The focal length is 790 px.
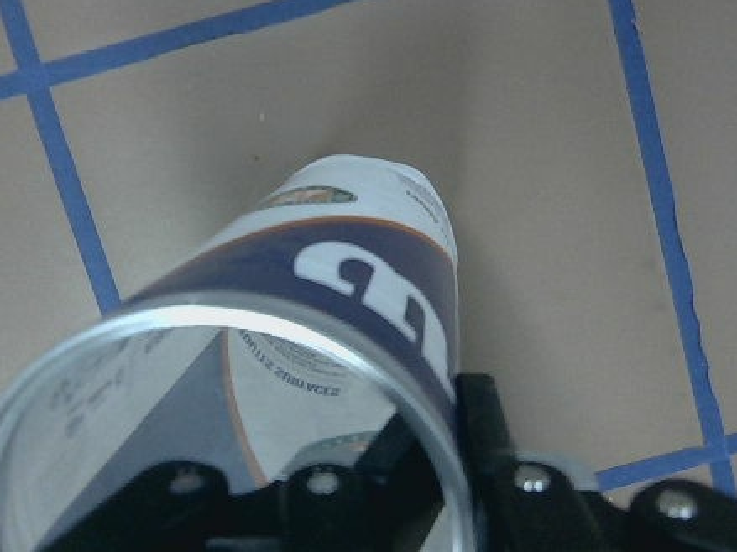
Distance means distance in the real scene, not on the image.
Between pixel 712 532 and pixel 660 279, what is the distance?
10.11 inches

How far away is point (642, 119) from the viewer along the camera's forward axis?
328 mm

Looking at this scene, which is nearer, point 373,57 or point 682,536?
point 682,536

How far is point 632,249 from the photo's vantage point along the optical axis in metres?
0.34

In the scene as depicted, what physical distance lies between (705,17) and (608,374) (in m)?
0.16

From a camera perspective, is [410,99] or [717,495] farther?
[410,99]

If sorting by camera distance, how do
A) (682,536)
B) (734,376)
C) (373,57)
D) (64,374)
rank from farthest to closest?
(734,376) > (373,57) > (64,374) > (682,536)

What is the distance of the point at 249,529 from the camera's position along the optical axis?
0.10 meters

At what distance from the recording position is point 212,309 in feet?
0.38

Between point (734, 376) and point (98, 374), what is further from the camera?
point (734, 376)

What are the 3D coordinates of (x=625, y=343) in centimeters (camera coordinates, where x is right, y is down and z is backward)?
(11.3, 3.0, -34.6)

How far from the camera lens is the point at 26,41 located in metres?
0.32

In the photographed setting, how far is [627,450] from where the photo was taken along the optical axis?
35.6 centimetres

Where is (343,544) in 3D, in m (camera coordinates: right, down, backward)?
(-0.003, 0.033, -0.099)

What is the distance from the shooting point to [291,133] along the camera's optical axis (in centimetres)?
32.7

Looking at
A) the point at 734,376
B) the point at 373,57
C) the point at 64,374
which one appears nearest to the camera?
the point at 64,374

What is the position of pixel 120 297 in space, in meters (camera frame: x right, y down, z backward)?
(-0.106, 0.009, -0.340)

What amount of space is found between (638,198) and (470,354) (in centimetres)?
9.9

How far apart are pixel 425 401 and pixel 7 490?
81 millimetres

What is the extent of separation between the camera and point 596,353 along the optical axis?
34.7cm

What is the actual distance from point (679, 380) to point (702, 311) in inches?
1.28

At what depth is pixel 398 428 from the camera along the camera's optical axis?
0.13 m

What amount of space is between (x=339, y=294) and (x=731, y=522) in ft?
0.21
